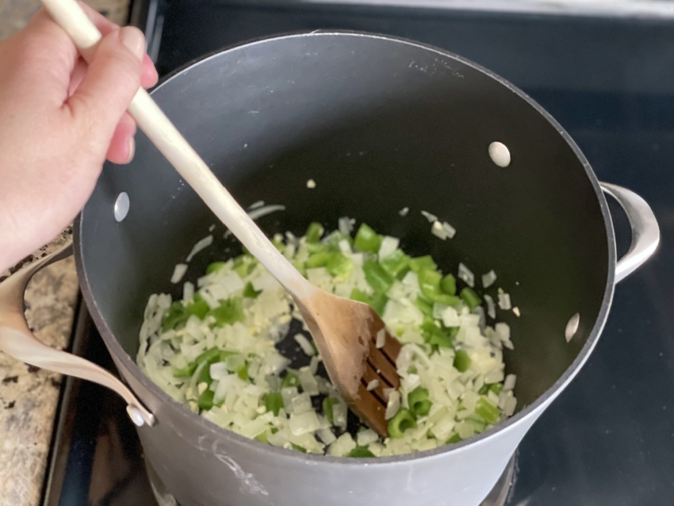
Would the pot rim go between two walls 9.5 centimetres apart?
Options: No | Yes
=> No
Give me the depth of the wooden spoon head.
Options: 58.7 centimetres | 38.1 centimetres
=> 58.7 centimetres
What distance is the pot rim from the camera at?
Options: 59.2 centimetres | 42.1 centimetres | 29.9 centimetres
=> 42.1 centimetres
